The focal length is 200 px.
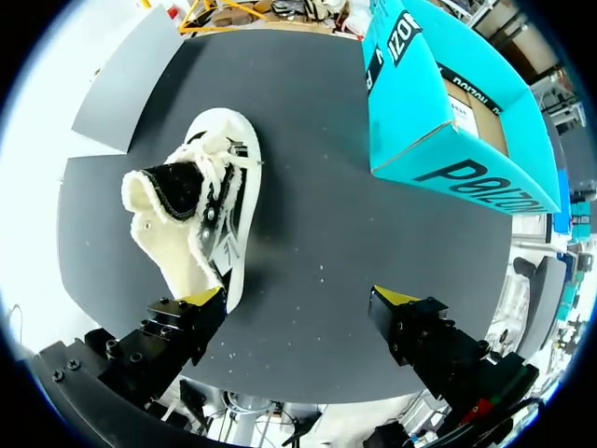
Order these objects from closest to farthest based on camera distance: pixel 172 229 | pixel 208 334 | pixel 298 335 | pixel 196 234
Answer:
1. pixel 208 334
2. pixel 196 234
3. pixel 172 229
4. pixel 298 335

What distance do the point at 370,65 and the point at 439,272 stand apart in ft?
1.086

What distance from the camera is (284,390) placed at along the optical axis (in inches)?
9.29

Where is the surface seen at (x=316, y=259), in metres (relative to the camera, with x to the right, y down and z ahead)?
(0.021, 0.045, 0.238)

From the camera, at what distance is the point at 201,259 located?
0.148 metres

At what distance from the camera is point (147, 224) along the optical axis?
146 millimetres

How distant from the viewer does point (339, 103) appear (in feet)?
0.791

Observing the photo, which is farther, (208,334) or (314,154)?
(314,154)

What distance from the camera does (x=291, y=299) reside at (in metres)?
0.237

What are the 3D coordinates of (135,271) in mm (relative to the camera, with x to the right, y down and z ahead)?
(-269, 80, 233)

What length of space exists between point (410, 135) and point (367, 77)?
185 millimetres

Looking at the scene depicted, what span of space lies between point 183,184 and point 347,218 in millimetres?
185

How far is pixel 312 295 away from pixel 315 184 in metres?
0.139

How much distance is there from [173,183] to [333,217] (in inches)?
7.06

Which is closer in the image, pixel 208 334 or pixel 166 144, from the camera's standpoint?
pixel 208 334

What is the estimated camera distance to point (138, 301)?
0.763ft

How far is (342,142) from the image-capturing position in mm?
240

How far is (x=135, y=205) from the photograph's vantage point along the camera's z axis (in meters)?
0.124

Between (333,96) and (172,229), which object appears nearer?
(172,229)

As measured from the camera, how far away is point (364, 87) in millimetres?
242

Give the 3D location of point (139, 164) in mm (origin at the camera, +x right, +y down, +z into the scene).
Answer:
(-264, -94, 236)

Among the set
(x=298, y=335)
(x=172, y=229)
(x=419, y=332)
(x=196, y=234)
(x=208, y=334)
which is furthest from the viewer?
(x=298, y=335)

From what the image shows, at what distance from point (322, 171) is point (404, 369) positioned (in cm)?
36.1
